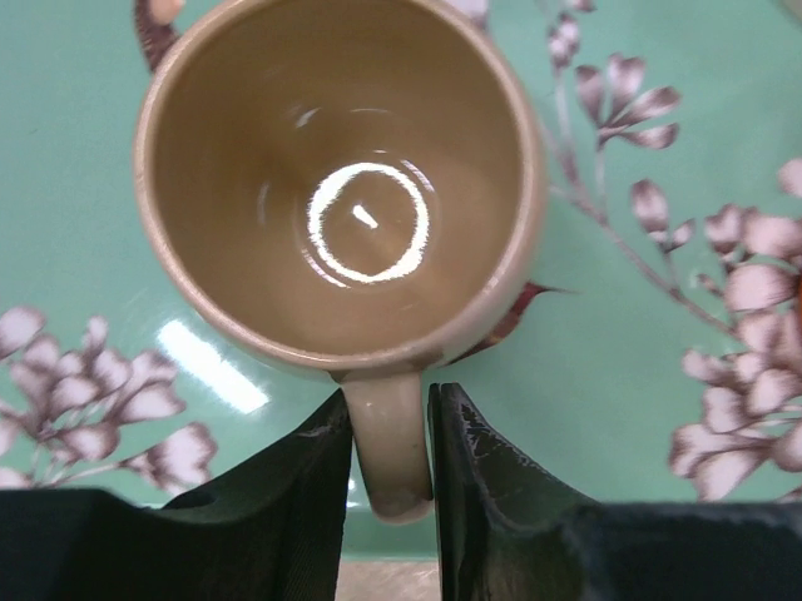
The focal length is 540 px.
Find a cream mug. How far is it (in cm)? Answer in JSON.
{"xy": [342, 182], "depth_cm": 16.6}
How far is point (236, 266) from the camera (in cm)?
13.3
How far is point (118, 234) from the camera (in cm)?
19.8
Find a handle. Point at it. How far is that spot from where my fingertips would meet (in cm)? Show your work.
Where the fingertips would meet: pixel (402, 397), depth ≈ 14.8 cm
Handle: pixel (384, 400), depth ≈ 12.0 cm
Ahead = object depth − fingertip depth = 12.0 − 14.8 = -2.8 cm
Right of the fingertips ≈ -0.3 cm
Down from the fingertips ≈ -0.4 cm
Straight-line distance = √(ahead² + right² + down²) = √((-2.8)² + (-0.3)² + (-0.4)²) = 2.8 cm
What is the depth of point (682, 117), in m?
0.204
